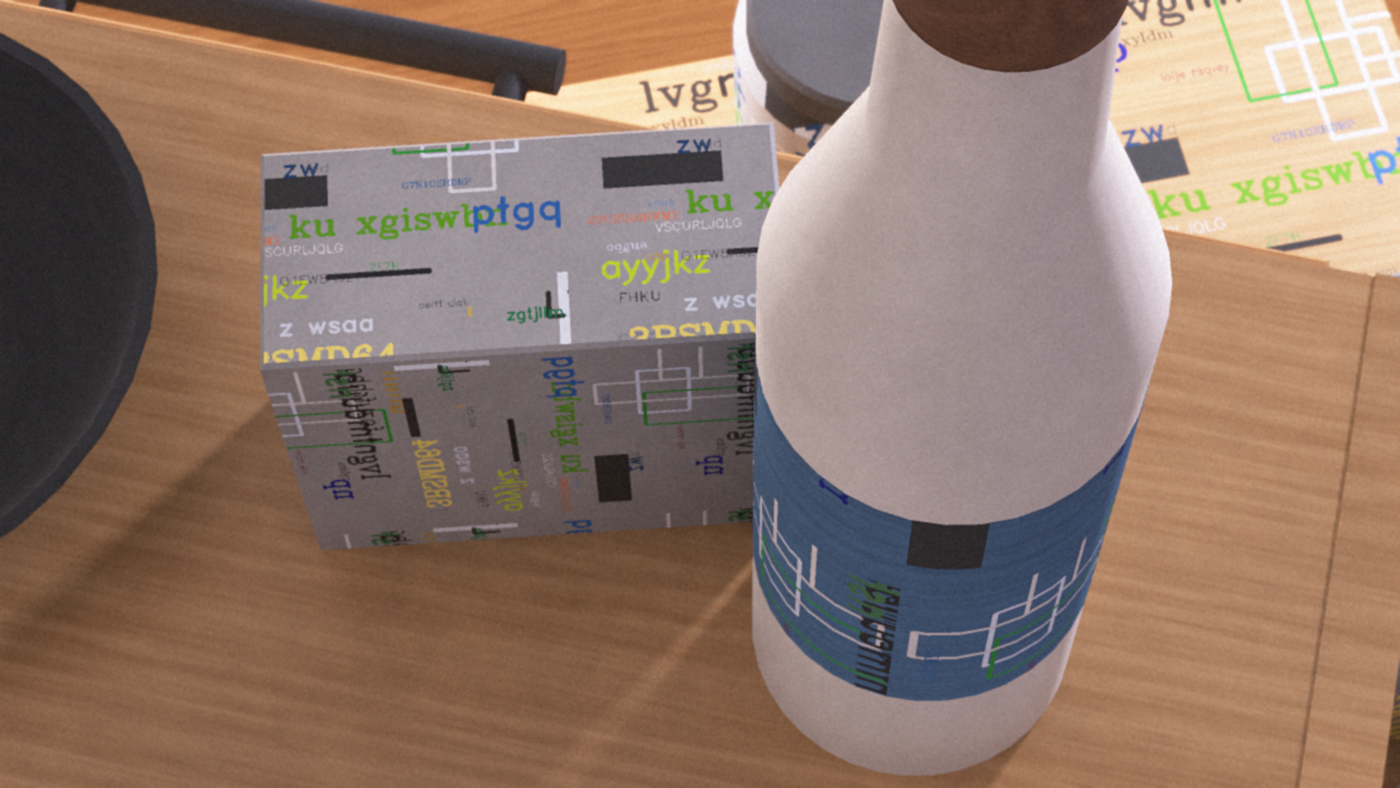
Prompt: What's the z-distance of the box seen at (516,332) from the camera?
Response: 18.6 inches.

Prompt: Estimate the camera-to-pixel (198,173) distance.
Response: 22.7 inches.

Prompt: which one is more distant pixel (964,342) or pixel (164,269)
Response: Pixel (164,269).

